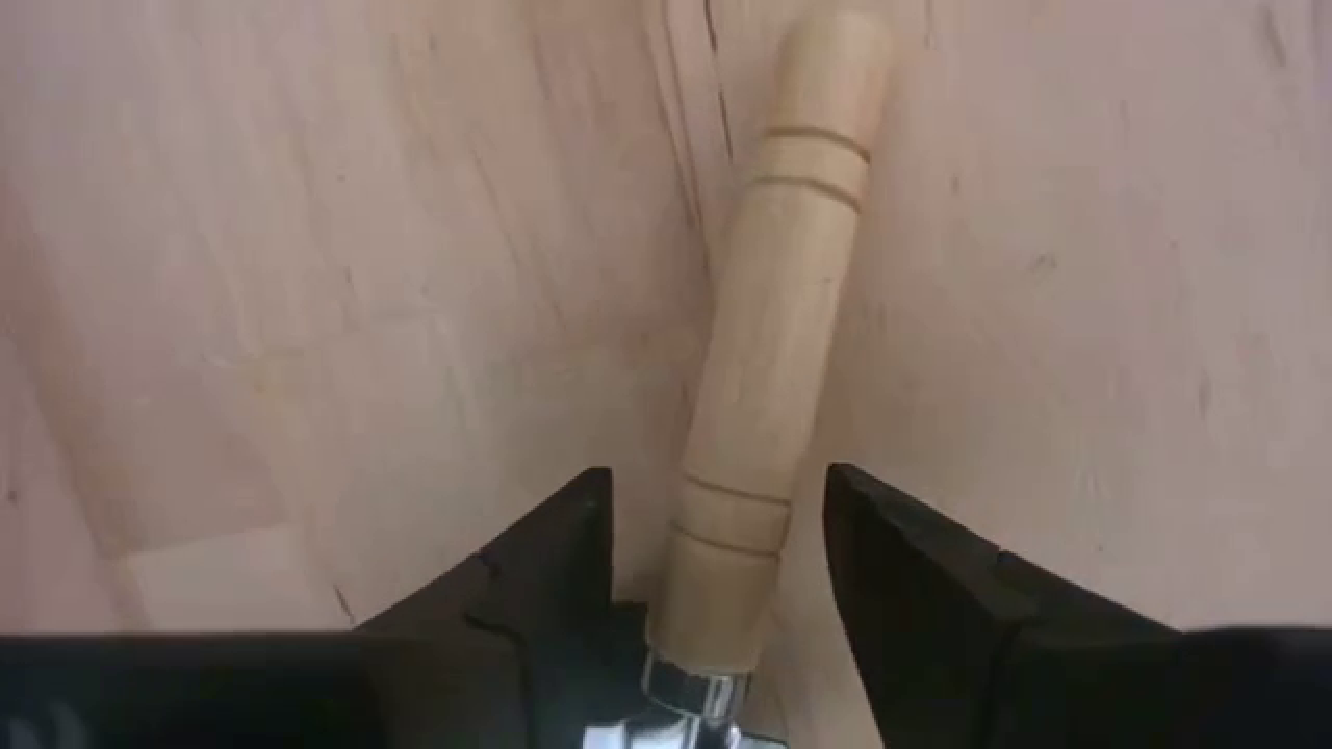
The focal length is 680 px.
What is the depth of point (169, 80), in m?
0.122
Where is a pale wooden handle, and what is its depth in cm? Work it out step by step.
Position in the image: (793, 225)
Endpoints: (713, 329), (825, 353)
Size in the image = √((825 − 713)² + (353 − 329)²) = 115 px
True size ≈ 1.7 cm
Distance = focal length × true size / size in the image = 680 × 1.7 / 115 = 10.1 cm
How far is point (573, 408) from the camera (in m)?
0.124
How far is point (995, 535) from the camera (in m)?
0.118
